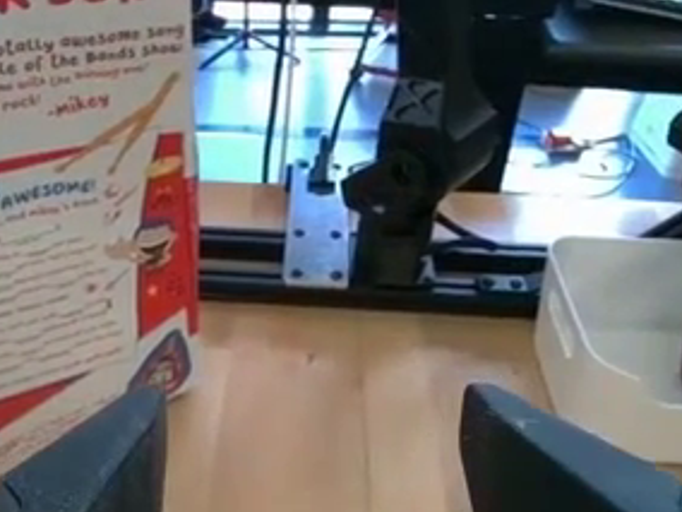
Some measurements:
Tell me which of the spot at [226, 102] and the spot at [94, 186] is more distant from the lens. spot at [226, 102]
Any idea how far the spot at [337, 301] is from the spot at [615, 229] in mm? Just the number. 285
From this vantage point, how far off is the spot at [337, 301] in mm? Just the number. 621
Of the spot at [58, 152] and the spot at [246, 241], which lies nearer to the camera? spot at [58, 152]
